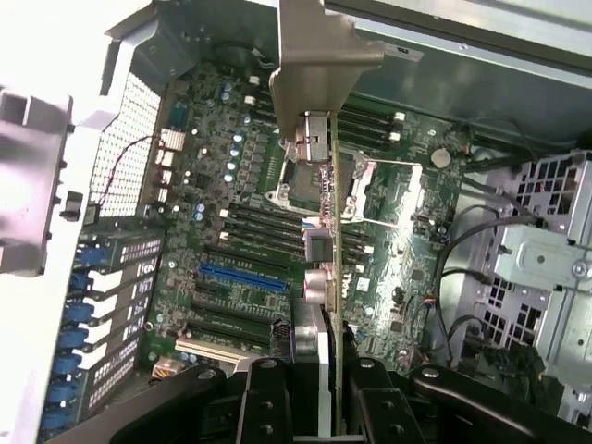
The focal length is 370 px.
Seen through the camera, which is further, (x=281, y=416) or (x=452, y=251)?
(x=452, y=251)

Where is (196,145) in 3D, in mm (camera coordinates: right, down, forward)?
(-101, -82, 372)

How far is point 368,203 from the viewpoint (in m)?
0.372

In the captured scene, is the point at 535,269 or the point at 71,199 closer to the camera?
the point at 71,199

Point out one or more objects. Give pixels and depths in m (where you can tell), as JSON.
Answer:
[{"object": "gpu", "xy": [319, 231]}, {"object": "motherboard", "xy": [231, 305], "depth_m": 0.379}]

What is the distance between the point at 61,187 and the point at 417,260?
0.390m

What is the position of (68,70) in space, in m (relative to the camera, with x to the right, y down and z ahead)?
(-0.243, -0.167, 0.387)

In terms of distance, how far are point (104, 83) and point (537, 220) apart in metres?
0.361

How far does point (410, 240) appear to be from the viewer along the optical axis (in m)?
0.375

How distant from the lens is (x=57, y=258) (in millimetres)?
226

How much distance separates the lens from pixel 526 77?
23.6cm

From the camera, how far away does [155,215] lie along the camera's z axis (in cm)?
36.5

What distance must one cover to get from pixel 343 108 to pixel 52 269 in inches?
11.25

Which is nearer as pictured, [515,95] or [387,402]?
[387,402]

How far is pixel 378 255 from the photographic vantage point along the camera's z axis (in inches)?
14.80

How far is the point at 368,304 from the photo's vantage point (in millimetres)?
378

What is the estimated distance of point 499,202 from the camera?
1.270 ft

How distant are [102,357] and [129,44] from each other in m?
0.239
